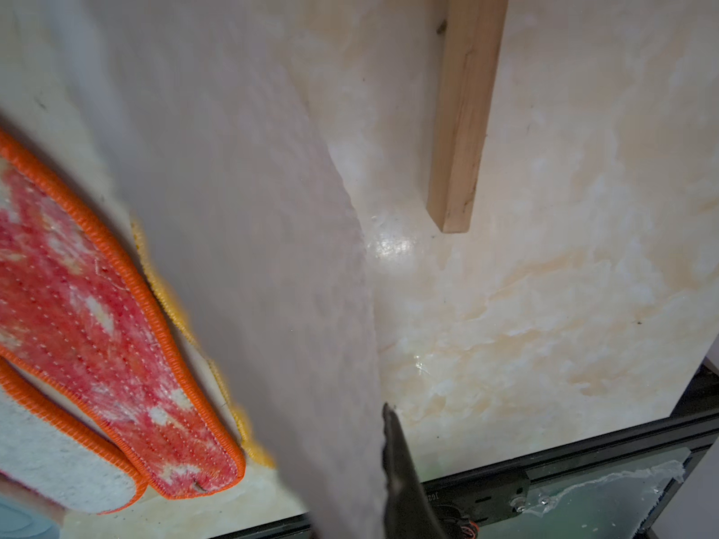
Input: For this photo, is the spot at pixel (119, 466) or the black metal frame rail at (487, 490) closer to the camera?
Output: The spot at pixel (119, 466).
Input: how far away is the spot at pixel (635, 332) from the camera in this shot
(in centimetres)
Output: ~21.1 cm.
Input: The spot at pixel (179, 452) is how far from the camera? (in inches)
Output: ~7.6 in.
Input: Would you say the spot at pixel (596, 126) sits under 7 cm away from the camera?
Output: No.
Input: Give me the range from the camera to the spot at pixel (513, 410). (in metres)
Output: ~0.235 m.
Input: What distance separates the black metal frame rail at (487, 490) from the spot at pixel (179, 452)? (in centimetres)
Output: ~25.4 cm.
